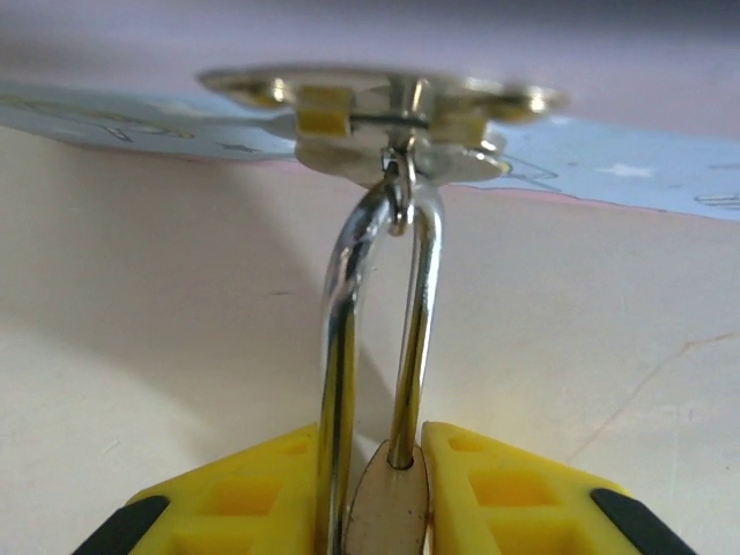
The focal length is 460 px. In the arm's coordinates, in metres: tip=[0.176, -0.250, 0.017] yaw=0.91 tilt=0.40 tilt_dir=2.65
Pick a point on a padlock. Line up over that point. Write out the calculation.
Padlock: at (389, 511)
Going straight down, the gripper lands at: (378, 446)
Error right in the picture: about 0.003 m
Error up in the picture: about -0.005 m
Picture right, in the arm's axes = (cos(yaw), sin(yaw)) = (cos(0.91), sin(0.91)) = (0.614, 0.790)
Picture up, in the arm's axes = (-sin(yaw), cos(yaw)) = (-0.790, 0.614)
Move = error right * picture right + error up * picture up = 0.003 * (0.614, 0.790) + (-0.005) * (-0.790, 0.614) = (0.006, -0.001) m
New position = tip + move = (0.176, -0.250) + (0.006, -0.001) = (0.182, -0.251) m
Distance to move = sqrt(0.006^2 + (-0.001)^2) = 0.006 m
Lined up to begin with (within 0.02 m)? 0.006 < 0.02, so yes
